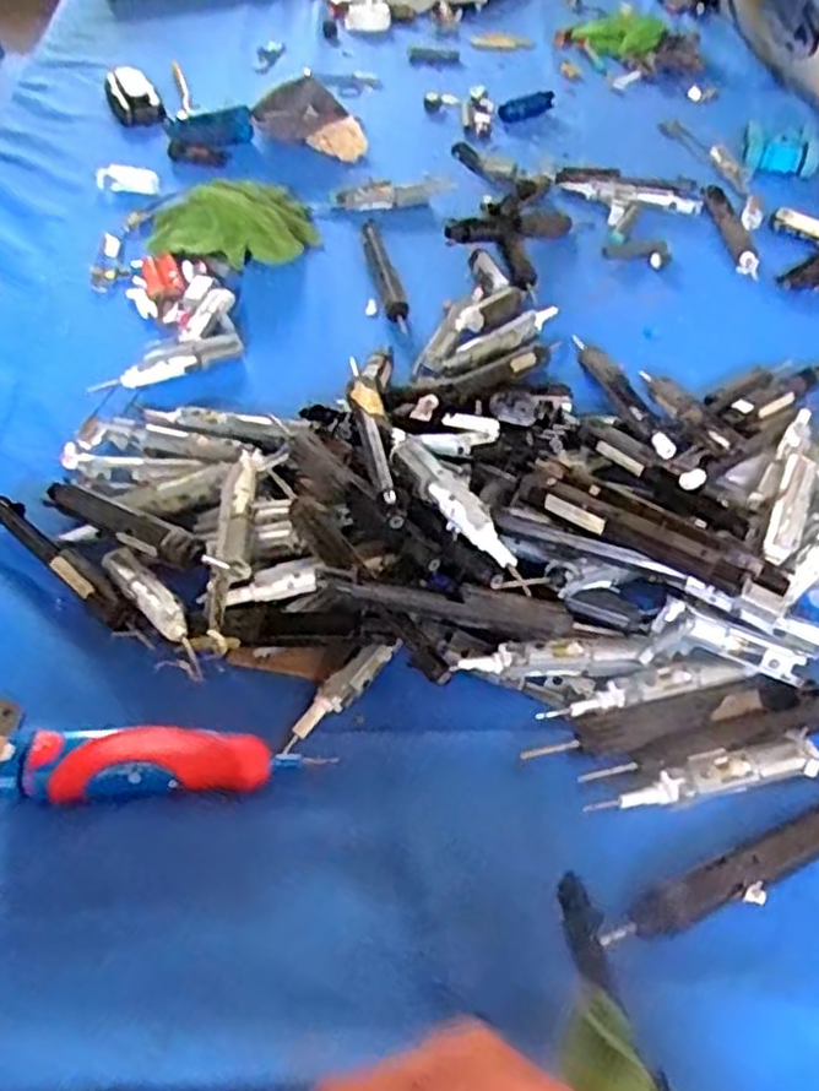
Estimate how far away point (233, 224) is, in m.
0.745
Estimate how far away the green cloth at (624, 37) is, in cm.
113.8
